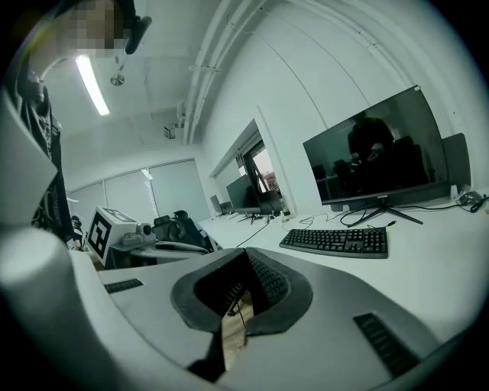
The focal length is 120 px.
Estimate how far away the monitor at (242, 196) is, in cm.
124.3
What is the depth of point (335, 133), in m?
0.424
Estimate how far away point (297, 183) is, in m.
0.922
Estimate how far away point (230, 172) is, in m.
2.256
